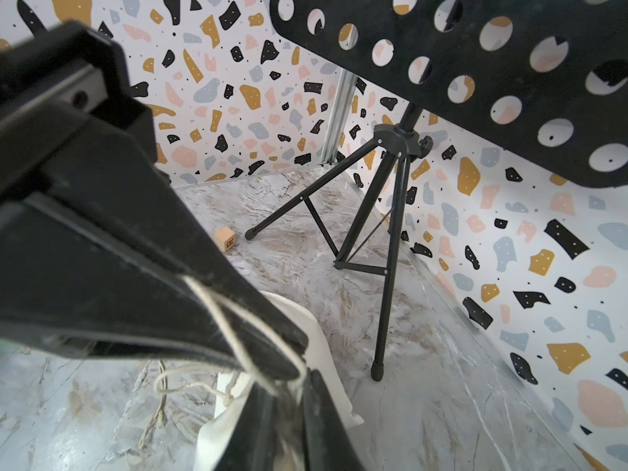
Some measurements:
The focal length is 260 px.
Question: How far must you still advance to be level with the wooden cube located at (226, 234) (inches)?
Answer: That'd be 15.1 in.

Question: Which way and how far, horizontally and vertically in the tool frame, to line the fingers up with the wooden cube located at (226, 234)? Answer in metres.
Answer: You'd move 0.124 m to the left and 0.136 m down.

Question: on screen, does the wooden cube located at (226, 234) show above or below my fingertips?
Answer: The wooden cube located at (226, 234) appears above the fingertips in the 2D image.

